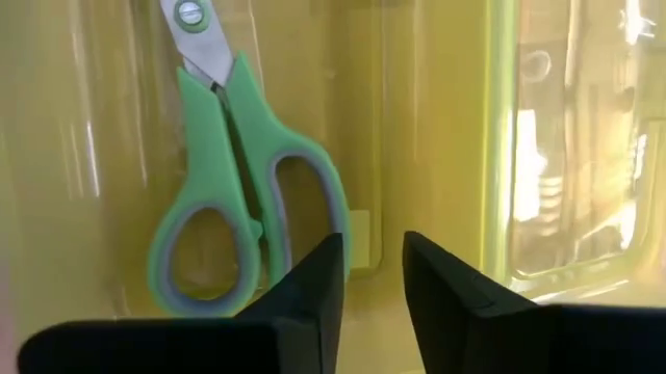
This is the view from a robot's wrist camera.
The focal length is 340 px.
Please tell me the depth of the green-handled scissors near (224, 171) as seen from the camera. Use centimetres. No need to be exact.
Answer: Somewhere near 13 cm.
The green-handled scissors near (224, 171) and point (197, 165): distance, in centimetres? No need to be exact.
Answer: They're about 1 cm apart.
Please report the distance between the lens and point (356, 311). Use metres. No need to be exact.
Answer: 0.15 m from the camera.
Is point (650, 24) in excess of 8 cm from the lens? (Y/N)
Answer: Y.
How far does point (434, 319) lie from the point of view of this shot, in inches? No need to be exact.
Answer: About 3 in from the camera.
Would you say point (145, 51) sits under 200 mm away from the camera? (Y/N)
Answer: Y.
